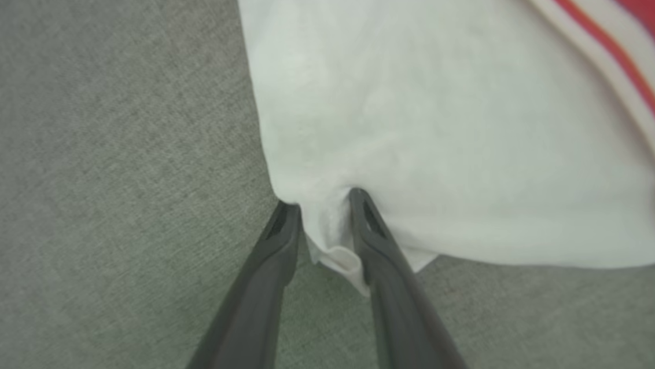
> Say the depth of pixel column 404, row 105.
around 9.2 centimetres
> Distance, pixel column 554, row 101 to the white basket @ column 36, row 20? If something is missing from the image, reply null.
null
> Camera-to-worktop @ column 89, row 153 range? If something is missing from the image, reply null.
around 9.6 centimetres
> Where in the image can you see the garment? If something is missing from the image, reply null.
column 436, row 125
